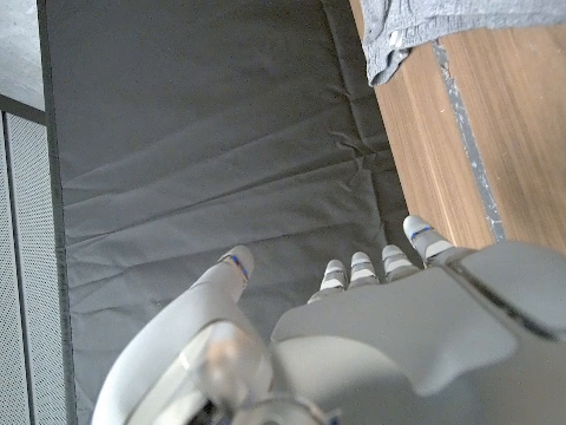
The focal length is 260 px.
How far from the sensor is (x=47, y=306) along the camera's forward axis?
1056mm

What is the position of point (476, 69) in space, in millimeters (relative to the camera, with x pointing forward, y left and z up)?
(188, -135, 91)

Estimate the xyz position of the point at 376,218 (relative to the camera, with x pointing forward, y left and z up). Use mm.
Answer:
(473, -169, -12)

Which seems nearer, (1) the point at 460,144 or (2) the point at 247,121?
(1) the point at 460,144

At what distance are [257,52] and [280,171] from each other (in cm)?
24.4

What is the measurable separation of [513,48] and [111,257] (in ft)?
2.332

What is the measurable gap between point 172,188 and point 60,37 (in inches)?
22.25

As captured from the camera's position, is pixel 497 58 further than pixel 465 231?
No

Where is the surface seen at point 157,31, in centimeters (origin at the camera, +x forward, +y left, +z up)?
(64.5, 30.3, 39.8)

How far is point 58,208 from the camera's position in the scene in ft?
2.168

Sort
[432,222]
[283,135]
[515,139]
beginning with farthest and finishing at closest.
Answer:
[283,135] → [432,222] → [515,139]

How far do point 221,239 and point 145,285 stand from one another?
0.200m

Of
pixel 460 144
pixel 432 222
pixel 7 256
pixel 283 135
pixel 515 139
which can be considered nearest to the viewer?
pixel 515 139

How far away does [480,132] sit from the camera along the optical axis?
0.655 feet

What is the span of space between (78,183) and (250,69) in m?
0.498

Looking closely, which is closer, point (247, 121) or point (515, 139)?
point (515, 139)

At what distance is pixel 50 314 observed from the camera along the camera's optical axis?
3.453 feet

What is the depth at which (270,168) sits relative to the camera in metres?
0.525

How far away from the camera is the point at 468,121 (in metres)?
0.212

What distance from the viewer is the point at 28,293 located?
1022 millimetres

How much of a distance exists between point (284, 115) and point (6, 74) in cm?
133.8

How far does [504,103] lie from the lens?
167mm

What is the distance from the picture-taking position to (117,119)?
643mm
